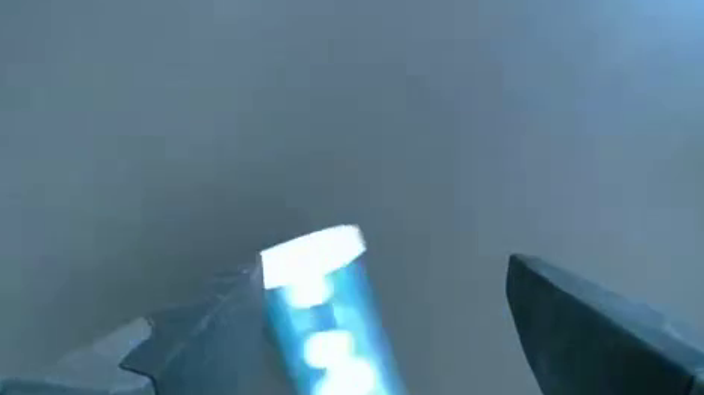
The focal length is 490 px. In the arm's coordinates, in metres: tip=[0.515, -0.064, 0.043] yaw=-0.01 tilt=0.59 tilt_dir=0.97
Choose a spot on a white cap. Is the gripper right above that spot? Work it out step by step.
White cap: at (315, 253)
Where the gripper would land: (350, 276)
Offset right in the picture ≈ -0.010 m
Offset up in the picture ≈ 0.006 m
Picture right, in the arm's axes = (cos(yaw), sin(yaw)) = (cos(-0.01), sin(-0.01)) = (1.000, -0.010)
Picture up, in the arm's axes = (-sin(yaw), cos(yaw)) = (0.010, 1.000)
Move = offset right × picture right + offset up × picture up = -0.010 × (1.000, -0.010) + 0.006 × (0.010, 1.000) = (-0.010, 0.006) m
New position = tip + move = (0.515, -0.064) + (-0.010, 0.006) = (0.505, -0.058) m
Distance to move = √((-0.010)² + 0.006²) = 0.012 m
Lined up (within 0.02 m)? 0.012 < 0.02, so yes
